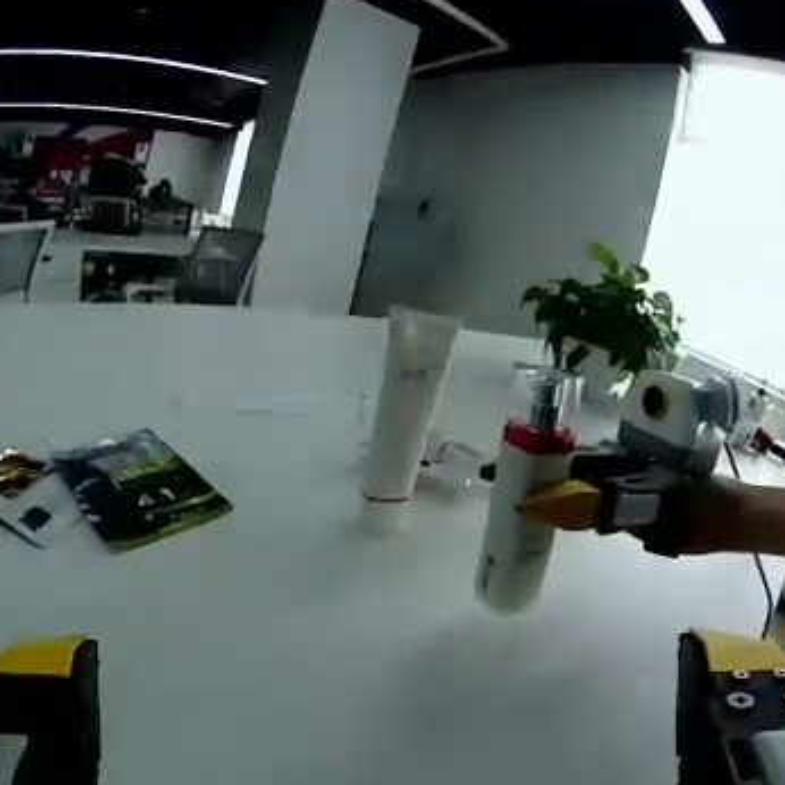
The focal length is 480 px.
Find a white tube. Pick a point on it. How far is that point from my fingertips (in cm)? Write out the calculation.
Where the fingertips would meet: at (381, 608), depth ~ 12.4 cm
White tube: at (418, 339), depth ~ 34.3 cm
Ahead = object depth - fingertip depth = 34.3 - 12.4 = 21.9 cm
Right of the fingertips ~ 2.2 cm
Down from the fingertips ~ -11.2 cm
Total distance = sqrt(ahead**2 + right**2 + down**2) = sqrt(21.9**2 + 2.2**2 + (-11.2)**2) = 24.7 cm
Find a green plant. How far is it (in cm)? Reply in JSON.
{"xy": [611, 316], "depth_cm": 94.8}
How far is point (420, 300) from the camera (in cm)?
357.5
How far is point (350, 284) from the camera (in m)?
3.166
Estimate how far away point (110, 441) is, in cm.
41.7
